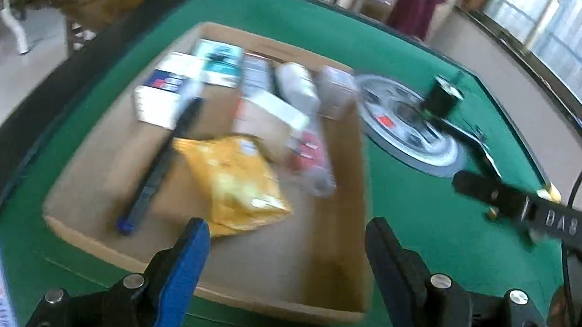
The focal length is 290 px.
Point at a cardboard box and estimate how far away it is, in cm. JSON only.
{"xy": [300, 268], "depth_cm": 19.3}
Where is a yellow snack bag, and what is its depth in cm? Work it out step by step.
Pixel: (229, 167)
Edges: (216, 139), (254, 228)
Size in the image = √((254 - 216)² + (228 - 139)²) = 97 px
Real size ≈ 6.8 cm
Depth = focal length × real size / size in the image = 290 × 6.8 / 97 = 20.3 cm
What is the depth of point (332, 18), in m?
0.60
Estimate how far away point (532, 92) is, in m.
1.07
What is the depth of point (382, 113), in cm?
37.8
